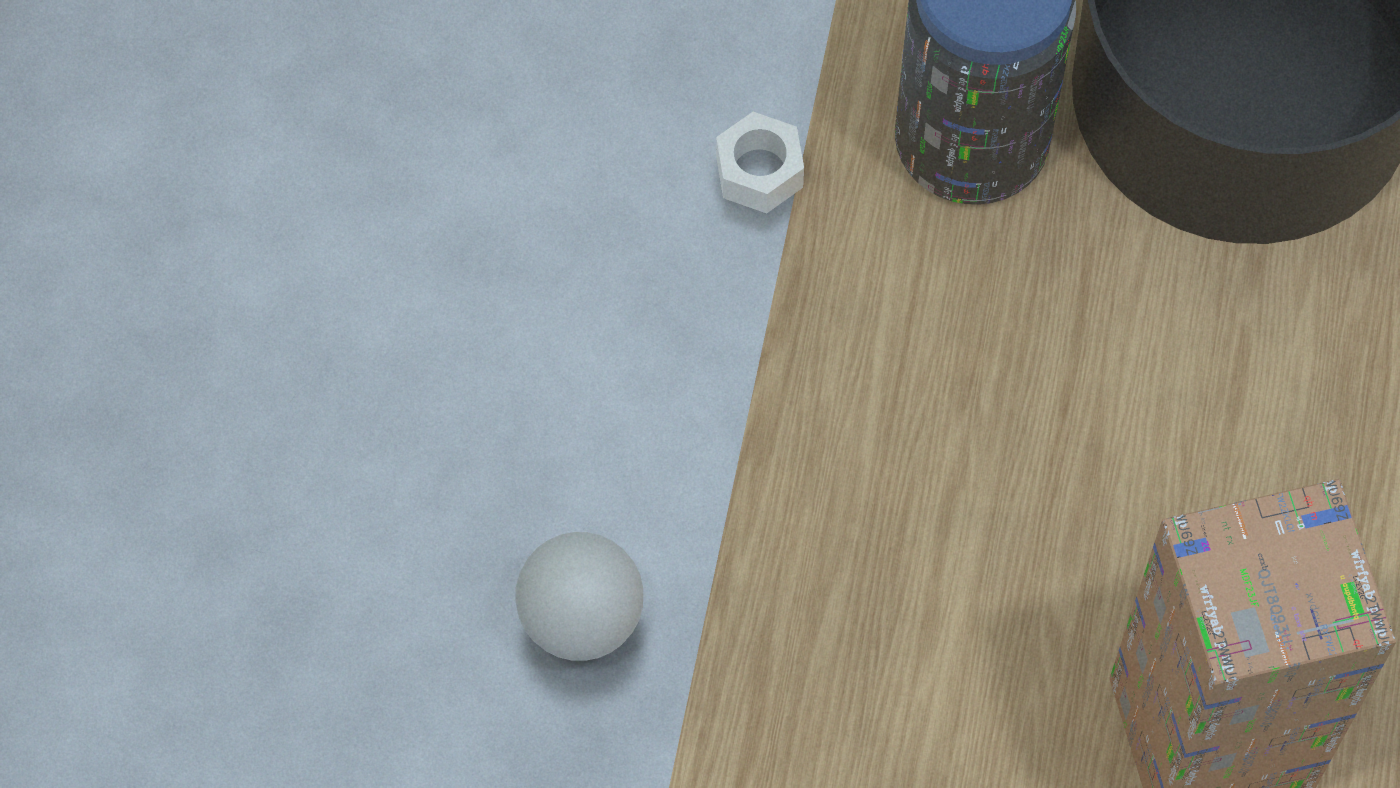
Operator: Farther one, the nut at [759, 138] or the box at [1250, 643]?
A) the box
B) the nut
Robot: B
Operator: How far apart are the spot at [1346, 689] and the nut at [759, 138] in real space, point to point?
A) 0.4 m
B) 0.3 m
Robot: A
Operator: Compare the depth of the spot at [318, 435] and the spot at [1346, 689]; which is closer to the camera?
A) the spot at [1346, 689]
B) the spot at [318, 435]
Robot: A
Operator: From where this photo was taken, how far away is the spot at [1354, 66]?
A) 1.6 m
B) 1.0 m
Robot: A
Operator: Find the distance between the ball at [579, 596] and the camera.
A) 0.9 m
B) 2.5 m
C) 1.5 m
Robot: C
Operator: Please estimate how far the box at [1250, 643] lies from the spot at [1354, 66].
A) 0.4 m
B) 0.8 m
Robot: A
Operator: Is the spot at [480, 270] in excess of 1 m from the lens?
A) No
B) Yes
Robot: B
